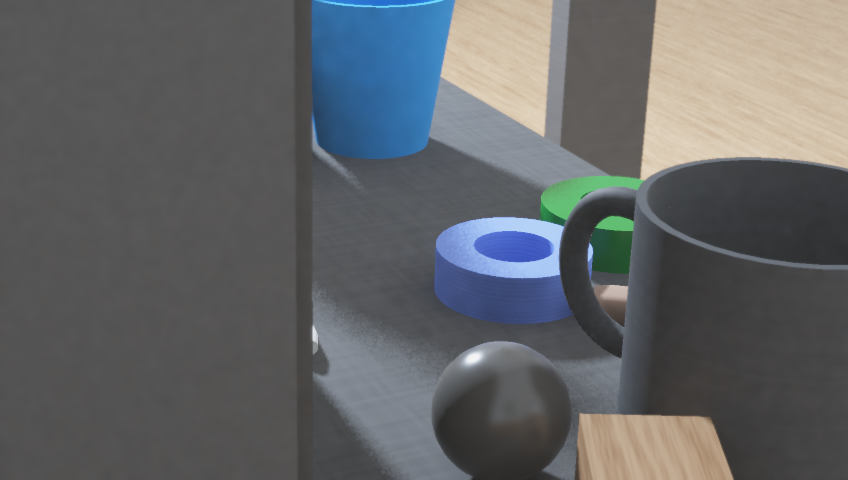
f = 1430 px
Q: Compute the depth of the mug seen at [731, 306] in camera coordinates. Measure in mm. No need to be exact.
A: 397 mm
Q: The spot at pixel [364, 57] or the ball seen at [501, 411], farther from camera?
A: The spot at pixel [364, 57]
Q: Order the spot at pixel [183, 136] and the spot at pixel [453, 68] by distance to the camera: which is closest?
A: The spot at pixel [183, 136]
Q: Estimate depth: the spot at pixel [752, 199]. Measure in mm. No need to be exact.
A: 472 mm
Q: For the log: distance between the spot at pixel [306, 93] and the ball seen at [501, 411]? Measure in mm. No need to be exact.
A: 180 mm
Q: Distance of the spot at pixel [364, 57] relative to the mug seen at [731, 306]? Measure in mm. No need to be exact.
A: 328 mm
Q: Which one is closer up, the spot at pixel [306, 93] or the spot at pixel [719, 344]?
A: The spot at pixel [306, 93]
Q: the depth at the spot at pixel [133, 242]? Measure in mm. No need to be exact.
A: 257 mm
